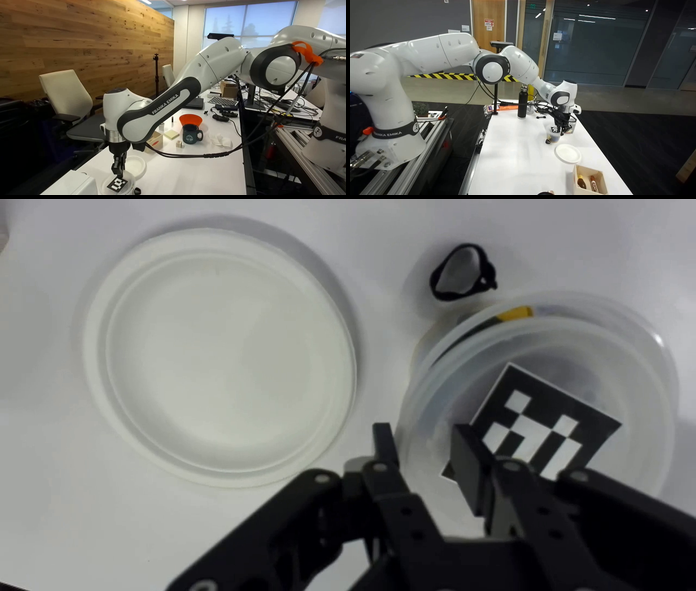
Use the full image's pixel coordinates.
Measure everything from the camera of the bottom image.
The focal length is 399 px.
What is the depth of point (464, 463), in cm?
15.1
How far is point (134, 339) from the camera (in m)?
0.22
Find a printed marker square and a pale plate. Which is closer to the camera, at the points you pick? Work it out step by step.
Printed marker square: at (530, 433), depth ≈ 17.0 cm
Pale plate: at (218, 356), depth ≈ 22.6 cm
Compare the depths: 17.0 < 22.6
Answer: printed marker square
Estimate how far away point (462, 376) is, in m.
0.17
